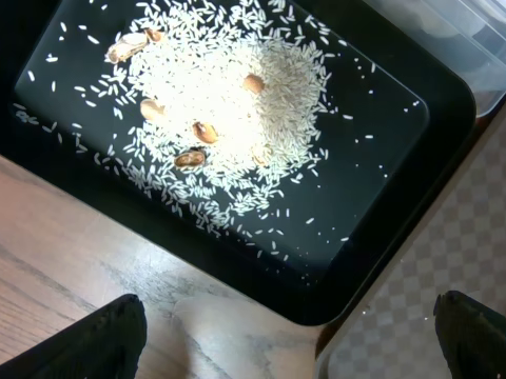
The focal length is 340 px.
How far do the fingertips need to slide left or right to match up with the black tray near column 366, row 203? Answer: right: 6 cm
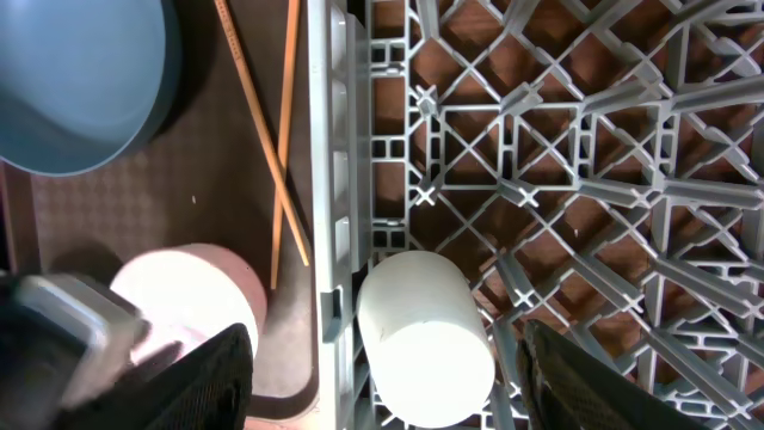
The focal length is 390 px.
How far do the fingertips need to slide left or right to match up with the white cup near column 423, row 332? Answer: right: 2 cm
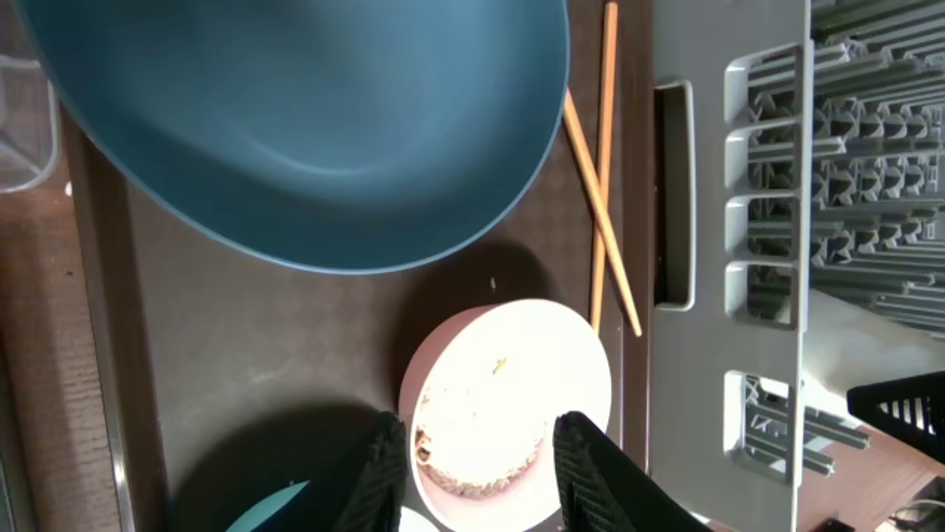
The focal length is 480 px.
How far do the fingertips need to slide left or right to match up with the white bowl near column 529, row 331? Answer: right: 3 cm
